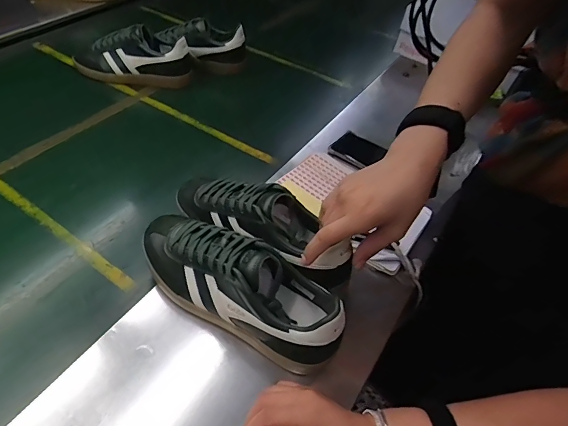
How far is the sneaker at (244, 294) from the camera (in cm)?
44.4
